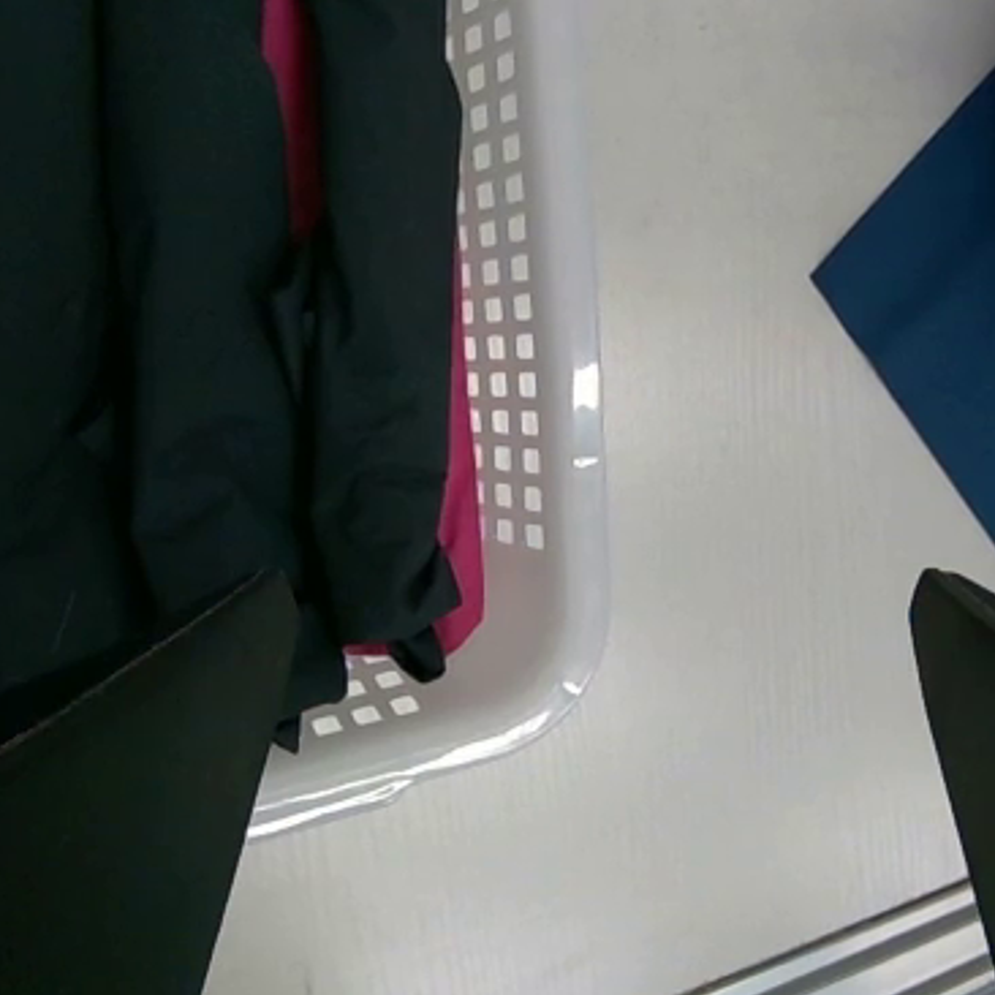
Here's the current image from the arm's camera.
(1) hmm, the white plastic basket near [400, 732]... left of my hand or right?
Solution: left
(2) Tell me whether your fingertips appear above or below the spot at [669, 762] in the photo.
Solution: above
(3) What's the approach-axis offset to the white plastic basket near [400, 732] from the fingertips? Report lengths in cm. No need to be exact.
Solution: 4 cm
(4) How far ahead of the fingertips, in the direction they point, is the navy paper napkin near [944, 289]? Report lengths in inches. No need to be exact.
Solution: 11 in
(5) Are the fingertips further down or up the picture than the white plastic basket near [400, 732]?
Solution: up
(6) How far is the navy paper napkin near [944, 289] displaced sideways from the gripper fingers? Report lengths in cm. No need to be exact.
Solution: 15 cm right
